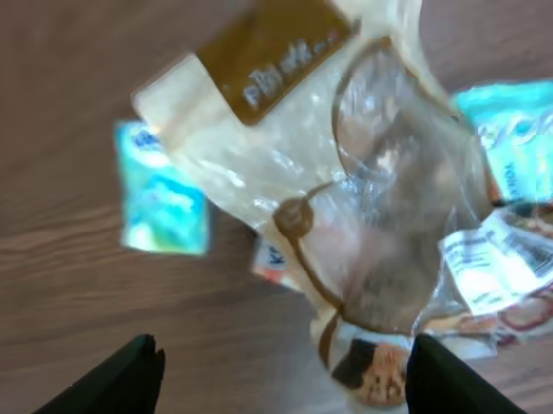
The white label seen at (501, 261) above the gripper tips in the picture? Yep.
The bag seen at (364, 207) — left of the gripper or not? nope
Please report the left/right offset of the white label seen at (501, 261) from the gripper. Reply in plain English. The TCP must translate sideways to align with the white label seen at (501, 261), by 10.1 cm to the right.
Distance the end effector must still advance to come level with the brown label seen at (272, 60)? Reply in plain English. Projected onto the approach axis, the distance from the fingertips to the brown label seen at (272, 60) comes to 14.3 cm.
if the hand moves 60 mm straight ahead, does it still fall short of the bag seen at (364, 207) yep
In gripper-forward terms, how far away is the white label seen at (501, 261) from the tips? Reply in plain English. Depth-wise, along the approach, the white label seen at (501, 261) lies in front of the fingers by 7.1 cm.
